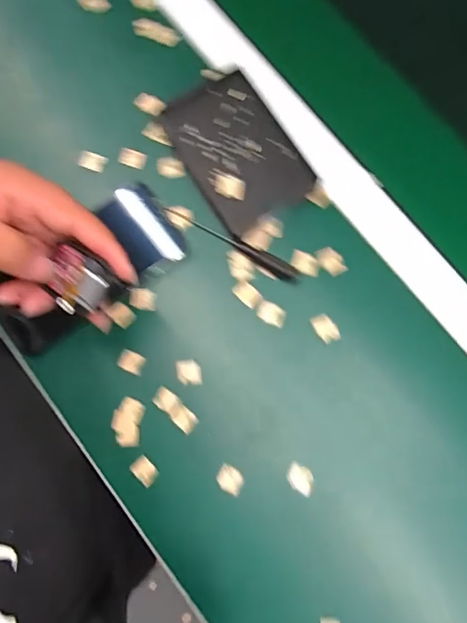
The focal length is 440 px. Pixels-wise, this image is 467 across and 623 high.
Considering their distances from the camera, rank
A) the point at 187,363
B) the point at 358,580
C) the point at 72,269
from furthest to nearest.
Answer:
the point at 358,580 → the point at 187,363 → the point at 72,269

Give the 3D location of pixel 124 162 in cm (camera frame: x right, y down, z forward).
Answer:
(-10.1, -13.9, 40.0)

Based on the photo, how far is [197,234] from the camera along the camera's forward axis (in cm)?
39.0

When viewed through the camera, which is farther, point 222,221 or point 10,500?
point 222,221

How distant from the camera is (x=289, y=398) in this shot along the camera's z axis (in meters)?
0.424

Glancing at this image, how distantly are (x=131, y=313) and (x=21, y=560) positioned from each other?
0.623 feet

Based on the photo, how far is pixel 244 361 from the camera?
16.39 inches

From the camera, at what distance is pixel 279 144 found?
1.285 feet

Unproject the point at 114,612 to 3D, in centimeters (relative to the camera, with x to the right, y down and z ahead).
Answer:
(-12.0, 30.0, 45.9)

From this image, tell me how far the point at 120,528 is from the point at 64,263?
312mm

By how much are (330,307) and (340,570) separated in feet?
0.788

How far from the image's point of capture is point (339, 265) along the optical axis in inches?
15.44

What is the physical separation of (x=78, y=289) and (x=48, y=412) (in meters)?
0.149

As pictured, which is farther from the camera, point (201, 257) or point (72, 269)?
point (201, 257)

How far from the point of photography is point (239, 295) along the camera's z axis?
0.385 meters

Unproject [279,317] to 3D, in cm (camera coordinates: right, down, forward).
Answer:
(3.9, 0.4, 38.2)

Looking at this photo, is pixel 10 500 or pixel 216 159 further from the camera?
pixel 216 159

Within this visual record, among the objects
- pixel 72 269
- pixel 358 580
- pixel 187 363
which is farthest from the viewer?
pixel 358 580

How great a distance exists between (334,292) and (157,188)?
7.17 inches

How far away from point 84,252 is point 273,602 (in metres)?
0.354

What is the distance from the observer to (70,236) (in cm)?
25.8

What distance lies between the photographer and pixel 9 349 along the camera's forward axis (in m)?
0.370

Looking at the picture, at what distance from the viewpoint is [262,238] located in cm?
38.9
